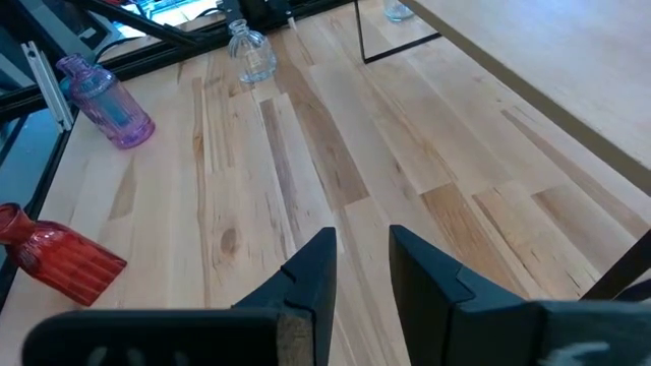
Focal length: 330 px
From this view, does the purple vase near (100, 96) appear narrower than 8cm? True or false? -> true
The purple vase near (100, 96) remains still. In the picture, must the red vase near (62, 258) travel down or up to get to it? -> up
